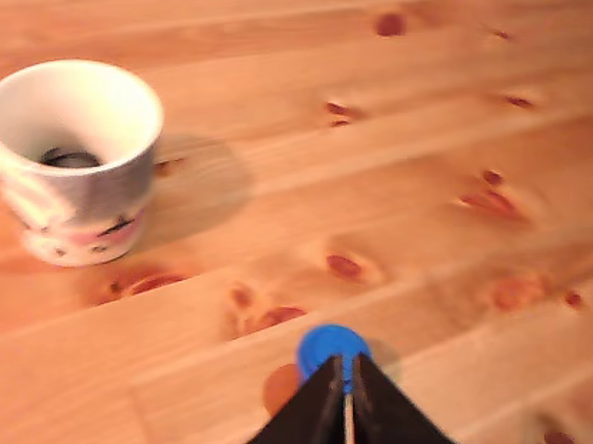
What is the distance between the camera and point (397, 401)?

103 millimetres

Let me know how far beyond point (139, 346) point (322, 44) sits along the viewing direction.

206 millimetres

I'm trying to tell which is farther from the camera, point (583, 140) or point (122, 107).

point (583, 140)

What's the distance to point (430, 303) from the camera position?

387 millimetres

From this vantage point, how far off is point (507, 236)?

435 millimetres

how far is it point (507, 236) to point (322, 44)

228 millimetres

